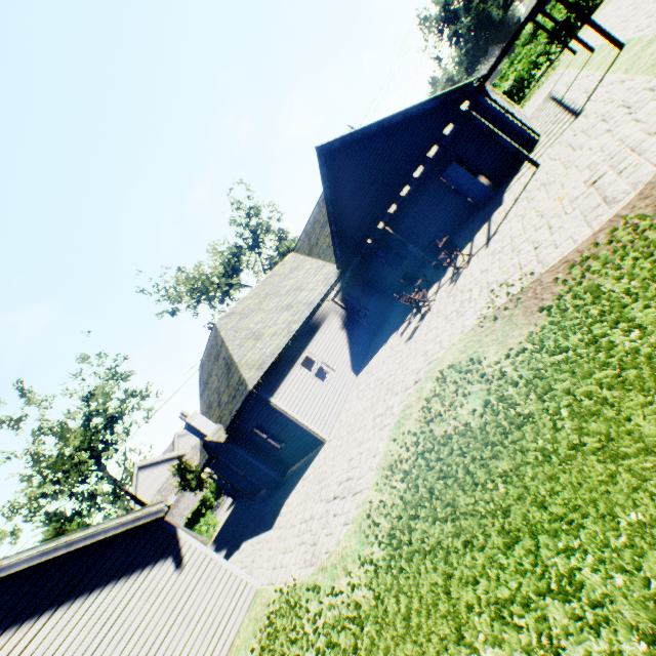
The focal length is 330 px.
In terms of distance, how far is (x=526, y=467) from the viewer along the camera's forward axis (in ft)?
11.9

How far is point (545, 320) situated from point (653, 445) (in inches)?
106

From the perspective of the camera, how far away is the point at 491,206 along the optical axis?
12.9m

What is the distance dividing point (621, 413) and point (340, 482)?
6747 millimetres

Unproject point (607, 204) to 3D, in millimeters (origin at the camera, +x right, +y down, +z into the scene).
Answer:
(4863, -2151, 5711)

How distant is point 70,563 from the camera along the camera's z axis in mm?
7668

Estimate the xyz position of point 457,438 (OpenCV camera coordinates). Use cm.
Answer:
(204, 173, 515)

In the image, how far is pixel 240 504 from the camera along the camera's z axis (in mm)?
22094

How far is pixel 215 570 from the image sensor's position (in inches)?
345

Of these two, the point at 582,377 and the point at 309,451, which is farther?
the point at 309,451

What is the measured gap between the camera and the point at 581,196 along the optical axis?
6746mm

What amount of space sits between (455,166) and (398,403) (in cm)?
1087

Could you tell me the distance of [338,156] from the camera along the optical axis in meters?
16.0

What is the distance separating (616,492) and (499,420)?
1.83 meters

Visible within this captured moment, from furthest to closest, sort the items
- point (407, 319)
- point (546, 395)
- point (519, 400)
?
point (407, 319) → point (519, 400) → point (546, 395)

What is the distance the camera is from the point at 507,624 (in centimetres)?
281

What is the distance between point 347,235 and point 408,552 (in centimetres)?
1599

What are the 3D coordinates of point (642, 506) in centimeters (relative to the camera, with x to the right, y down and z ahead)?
(240, 136, 250)

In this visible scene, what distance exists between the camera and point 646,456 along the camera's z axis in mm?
2725

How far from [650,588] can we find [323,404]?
11424 millimetres

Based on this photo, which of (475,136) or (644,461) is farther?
(475,136)

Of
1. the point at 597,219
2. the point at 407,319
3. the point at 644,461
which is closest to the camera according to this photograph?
the point at 644,461

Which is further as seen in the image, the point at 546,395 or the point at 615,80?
the point at 615,80
